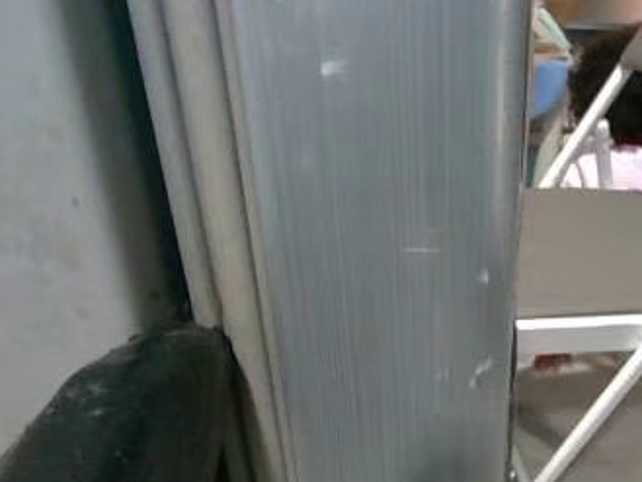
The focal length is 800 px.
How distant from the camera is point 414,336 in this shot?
0.10 m

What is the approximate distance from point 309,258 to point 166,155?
1.9 centimetres

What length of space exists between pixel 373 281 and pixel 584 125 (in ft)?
3.49

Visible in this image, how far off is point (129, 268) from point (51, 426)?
30 millimetres

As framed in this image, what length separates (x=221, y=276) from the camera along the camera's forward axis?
0.09m

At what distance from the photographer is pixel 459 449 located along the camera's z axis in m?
0.11

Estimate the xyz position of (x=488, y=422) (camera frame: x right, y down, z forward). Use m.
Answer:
(0.026, 0.028, 0.119)

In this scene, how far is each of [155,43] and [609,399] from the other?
2.806 ft

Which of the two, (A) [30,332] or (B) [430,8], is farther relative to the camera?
(A) [30,332]

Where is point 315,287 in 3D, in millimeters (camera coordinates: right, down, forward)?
(-1, 5, 90)

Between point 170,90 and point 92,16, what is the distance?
1.1cm

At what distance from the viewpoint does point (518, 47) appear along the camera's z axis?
0.302ft

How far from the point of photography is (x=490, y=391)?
0.385 feet

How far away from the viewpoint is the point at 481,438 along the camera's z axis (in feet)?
0.39

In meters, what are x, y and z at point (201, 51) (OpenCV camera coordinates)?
(-0.011, -0.018, 0.080)

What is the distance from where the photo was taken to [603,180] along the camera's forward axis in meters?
1.13

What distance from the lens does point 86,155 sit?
9.3 centimetres

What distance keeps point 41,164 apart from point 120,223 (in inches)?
0.41

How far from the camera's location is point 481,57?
81 millimetres
